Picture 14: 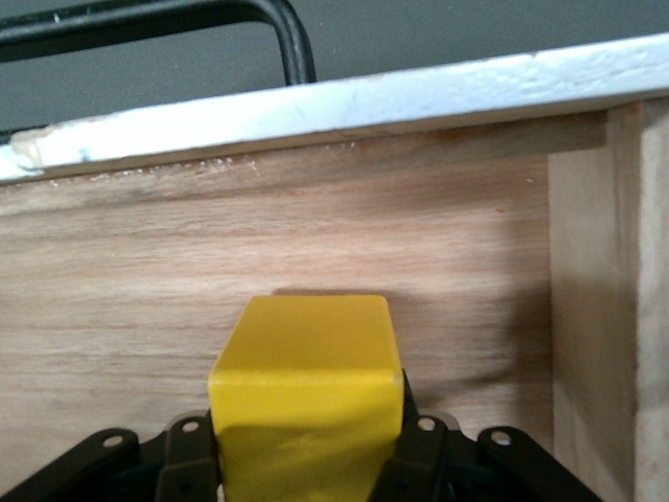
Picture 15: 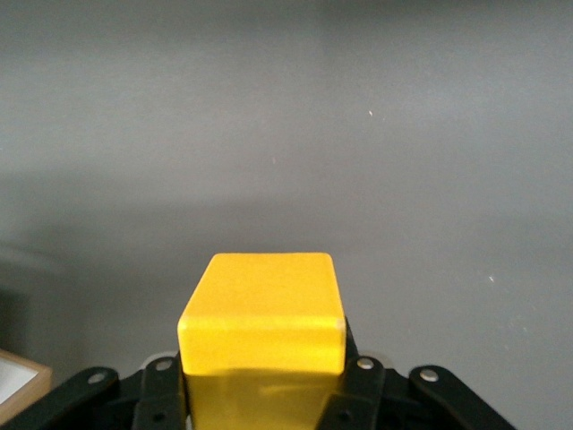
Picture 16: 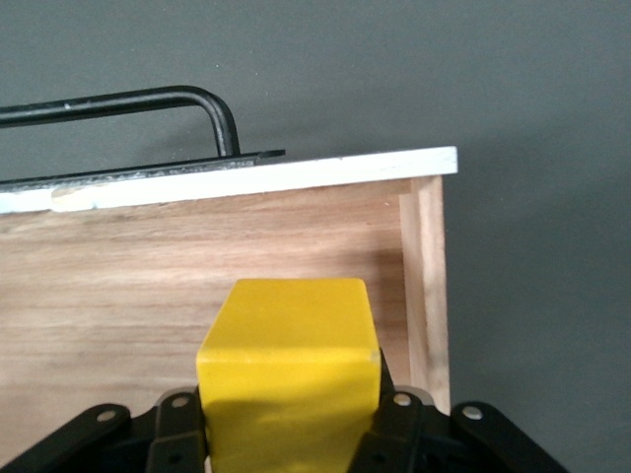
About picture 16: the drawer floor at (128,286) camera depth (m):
0.205
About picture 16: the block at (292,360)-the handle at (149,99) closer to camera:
block
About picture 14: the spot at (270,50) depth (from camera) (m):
0.233
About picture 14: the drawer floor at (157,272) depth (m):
0.154
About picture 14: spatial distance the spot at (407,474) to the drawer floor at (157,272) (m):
0.114
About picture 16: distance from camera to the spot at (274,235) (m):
0.199
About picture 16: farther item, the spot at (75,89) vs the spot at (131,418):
spot at (75,89)
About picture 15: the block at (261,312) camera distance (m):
0.101
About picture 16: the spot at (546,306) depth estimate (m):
0.329
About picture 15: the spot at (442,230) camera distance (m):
0.429
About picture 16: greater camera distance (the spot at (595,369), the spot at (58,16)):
spot at (595,369)
